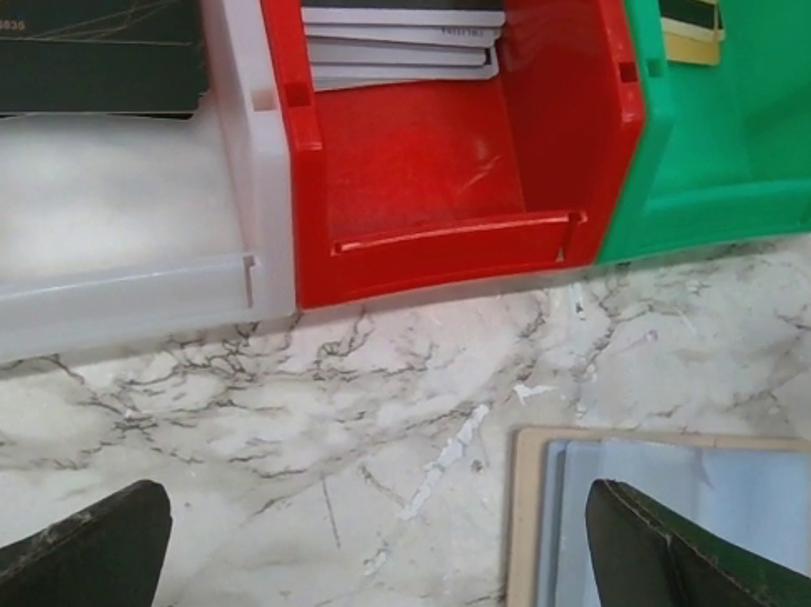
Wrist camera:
* **TCP advance needed to reach the green bin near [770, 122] (centimetres):** 23
* **the green bin left or right of hand:** right
